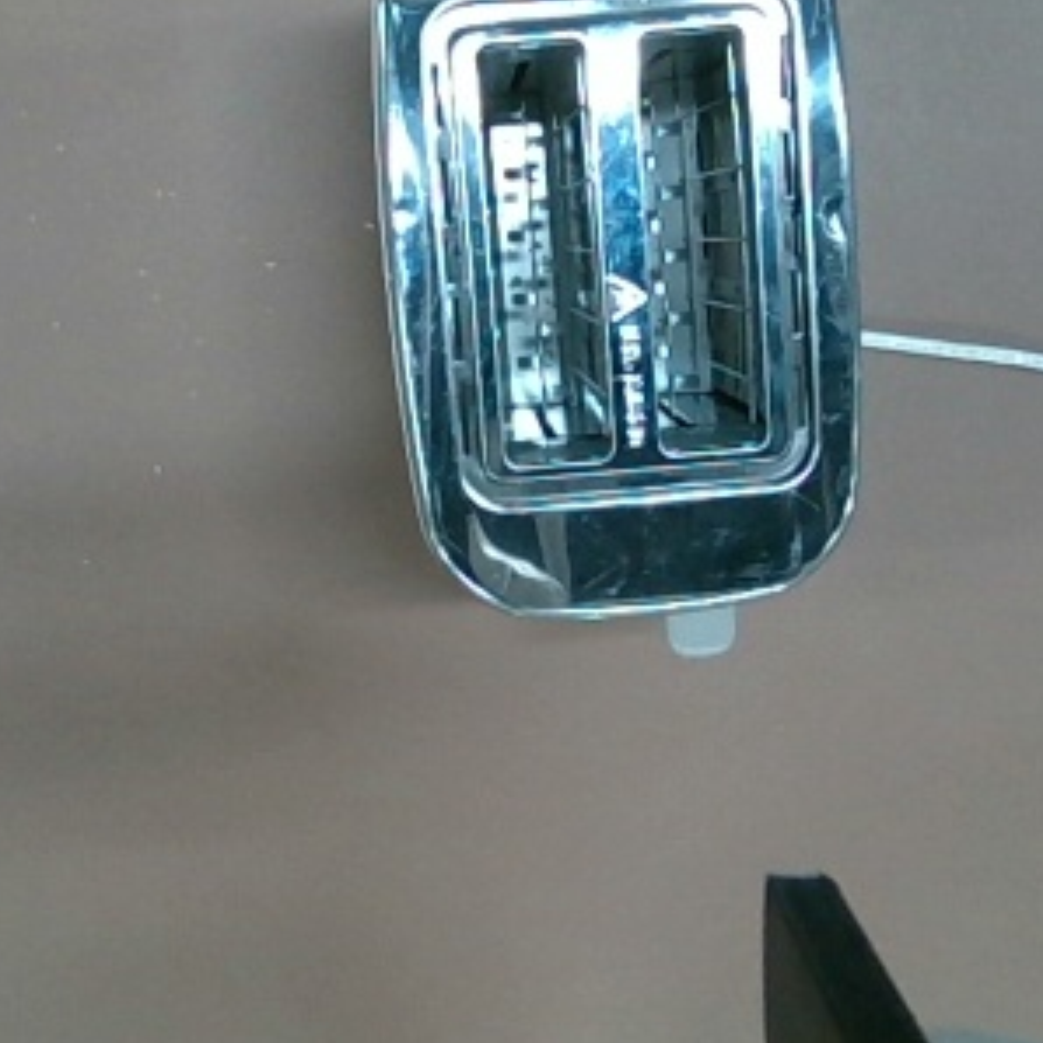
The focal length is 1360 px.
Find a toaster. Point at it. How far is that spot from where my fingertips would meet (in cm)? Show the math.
Where the fingertips would meet: pixel (367, 904), depth ≈ 16.4 cm
Toaster: pixel (614, 327), depth ≈ 45.2 cm
Ahead = object depth - fingertip depth = 45.2 - 16.4 = 28.8 cm
Right of the fingertips ≈ 6.3 cm
Down from the fingertips ≈ -8.8 cm
Total distance = √(ahead² + right² + down²) = √(28.8² + 6.3² + (-8.8)²) = 30.8 cm
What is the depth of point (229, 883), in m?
0.664
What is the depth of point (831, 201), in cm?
44.7
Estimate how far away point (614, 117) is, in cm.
44.6
